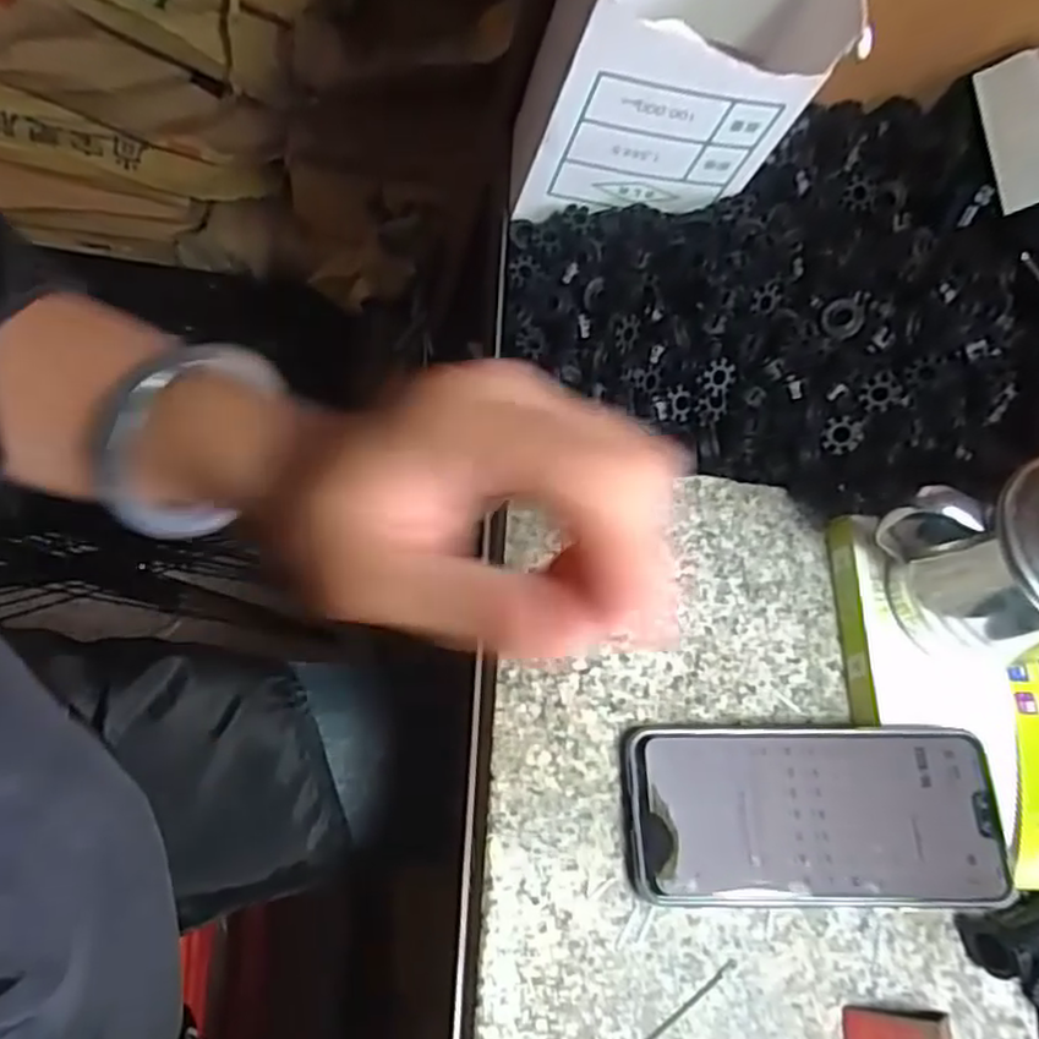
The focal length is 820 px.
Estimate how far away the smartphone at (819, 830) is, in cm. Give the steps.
Edge pixels: (623, 818), (1000, 820)
True span across the line of sight ≈ 16.6 cm
Span in pixels = sqrt((1000 - 623)^2 + (820 - 818)^2) = 377 px
Depth = focal length * true span / span in pixels = 820 * 16.6 / 377 = 36.1 cm
